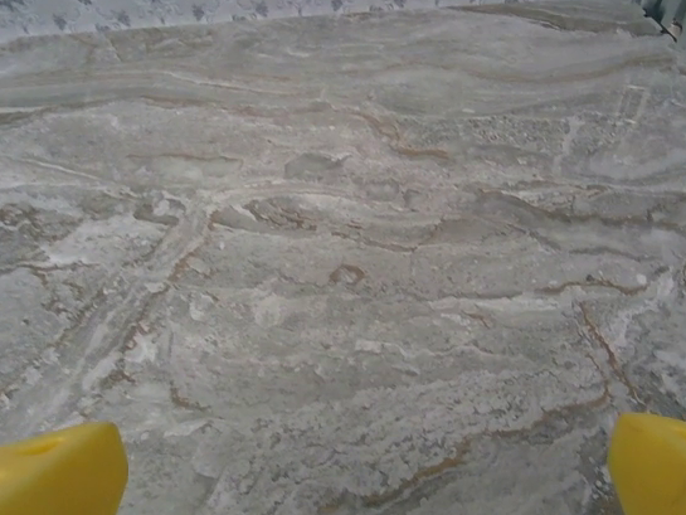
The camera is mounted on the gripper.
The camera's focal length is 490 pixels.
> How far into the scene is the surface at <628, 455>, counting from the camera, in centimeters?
8.7 centimeters
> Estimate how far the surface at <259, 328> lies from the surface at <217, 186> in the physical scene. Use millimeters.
94 millimeters
